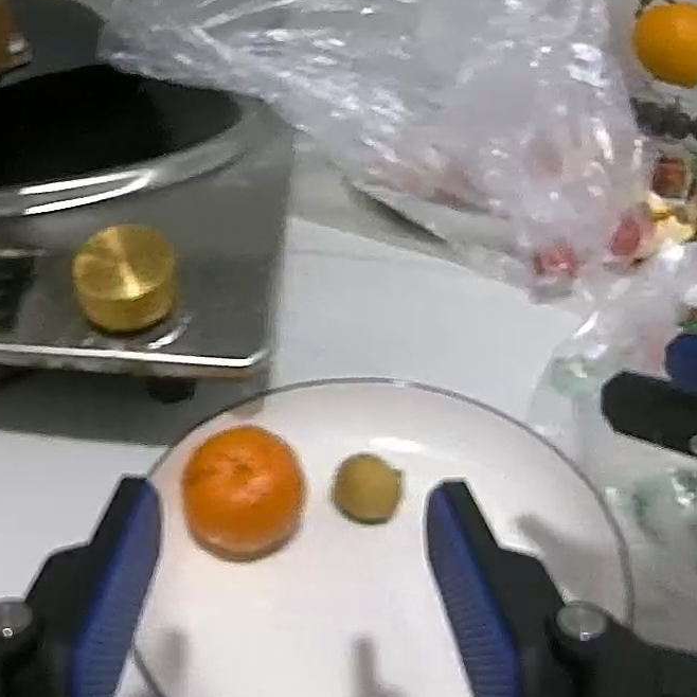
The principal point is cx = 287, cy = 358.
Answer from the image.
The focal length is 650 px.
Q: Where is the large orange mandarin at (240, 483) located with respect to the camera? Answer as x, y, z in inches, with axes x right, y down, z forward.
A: -0.6, 2.0, 8.4
